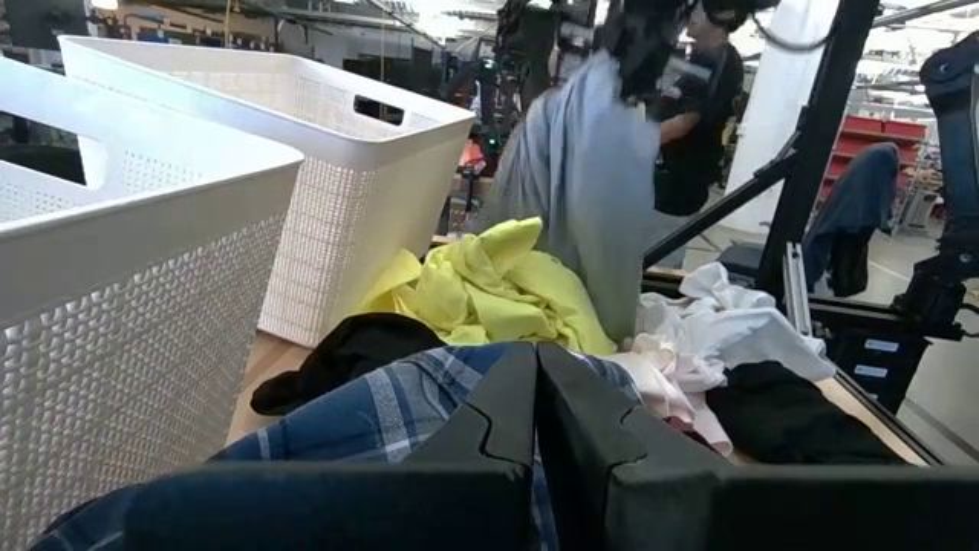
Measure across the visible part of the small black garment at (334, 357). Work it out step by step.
Physical size ≈ 14.1 cm
Edges: (252, 393), (420, 321)
Size in pixels = √((420 − 252)² + (393 − 321)²) = 183 px
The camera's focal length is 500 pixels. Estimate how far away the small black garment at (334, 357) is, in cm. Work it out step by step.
Depth = focal length × physical size ÷ size in pixels = 500 × 14.1 ÷ 183 = 38.5 cm
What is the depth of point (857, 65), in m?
0.629
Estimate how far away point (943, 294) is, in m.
0.726
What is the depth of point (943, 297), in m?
0.728
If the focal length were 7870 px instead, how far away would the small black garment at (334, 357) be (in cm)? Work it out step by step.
Depth = focal length × physical size ÷ size in pixels = 7870 × 14.1 ÷ 183 = 606.4 cm
